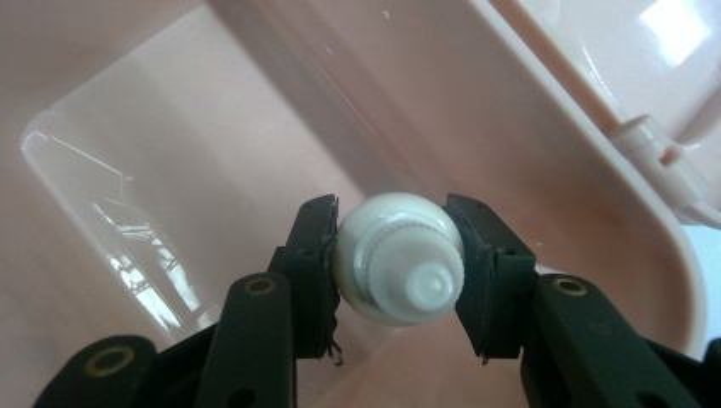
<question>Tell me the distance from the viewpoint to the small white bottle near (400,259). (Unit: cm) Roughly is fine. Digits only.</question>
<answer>8</answer>
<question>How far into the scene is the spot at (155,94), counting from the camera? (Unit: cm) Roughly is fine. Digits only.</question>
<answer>19</answer>
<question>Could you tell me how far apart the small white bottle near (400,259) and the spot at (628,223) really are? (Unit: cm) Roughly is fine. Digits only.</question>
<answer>5</answer>
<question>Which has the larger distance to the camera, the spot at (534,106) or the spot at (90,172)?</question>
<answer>spot at (90,172)</answer>
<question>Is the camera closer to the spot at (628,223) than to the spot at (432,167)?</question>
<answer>yes</answer>
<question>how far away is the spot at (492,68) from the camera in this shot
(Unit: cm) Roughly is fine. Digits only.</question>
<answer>9</answer>
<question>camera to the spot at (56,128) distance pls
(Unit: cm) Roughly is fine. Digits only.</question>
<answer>19</answer>
